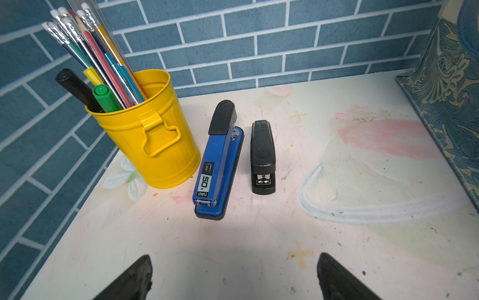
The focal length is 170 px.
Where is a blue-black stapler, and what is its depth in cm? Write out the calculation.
Position in the image: (225, 141)
Edges: (205, 218), (233, 103)
Span in the image = √((233 − 205)² + (218 − 103)²) = 118 px
Actual span ≈ 15.1 cm
Depth = focal length × actual span ÷ span in the image = 170 × 15.1 ÷ 118 = 21.8 cm
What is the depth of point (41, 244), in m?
0.248
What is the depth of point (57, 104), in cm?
28.2
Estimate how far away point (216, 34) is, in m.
0.354
